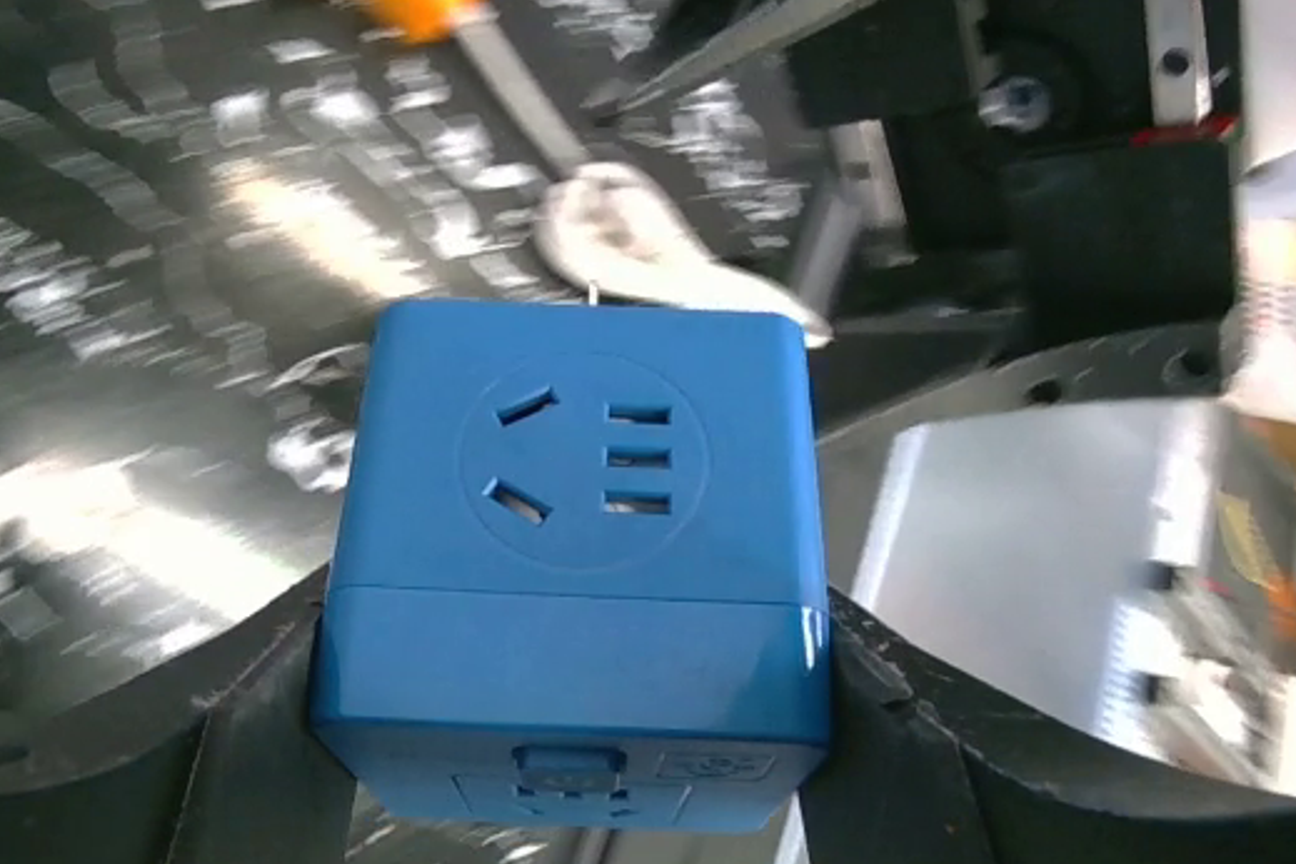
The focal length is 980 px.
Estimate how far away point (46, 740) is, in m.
0.081
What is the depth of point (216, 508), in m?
0.387
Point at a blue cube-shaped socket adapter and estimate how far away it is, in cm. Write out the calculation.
Pixel: (575, 613)
Edge pixels: (336, 557), (825, 575)
Size in the image = √((825 - 336)² + (575 - 557)²) = 489 px
Real size ≈ 5.8 cm
Distance from the camera = focal length · real size / size in the image = 980 · 5.8 / 489 = 11.6 cm
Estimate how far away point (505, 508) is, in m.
0.117
